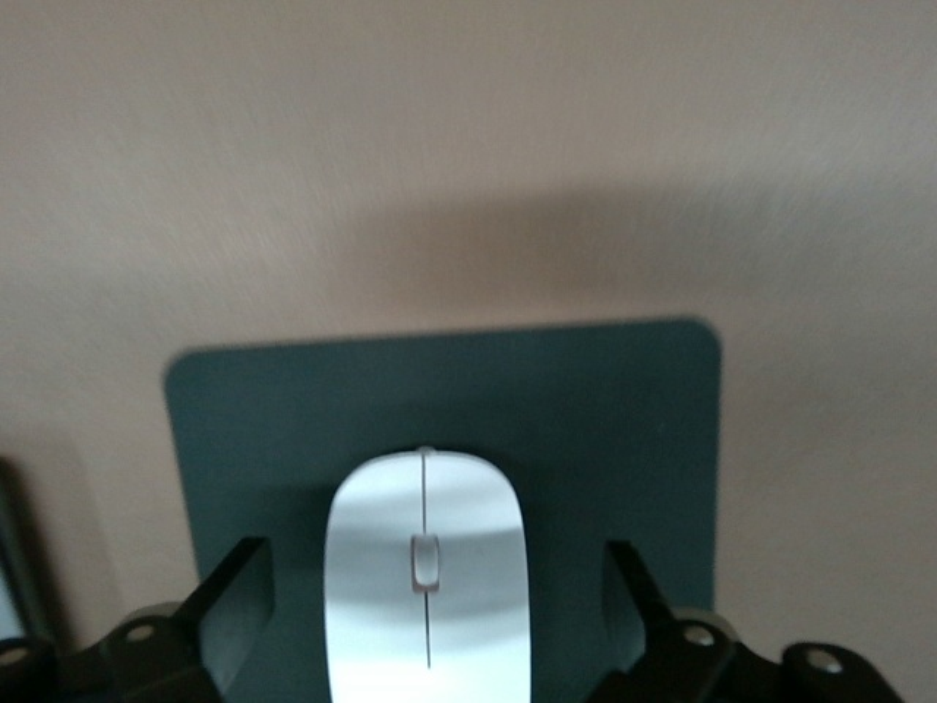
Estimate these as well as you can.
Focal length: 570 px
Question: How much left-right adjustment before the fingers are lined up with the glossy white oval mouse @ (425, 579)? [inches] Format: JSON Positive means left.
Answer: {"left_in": 0.1}

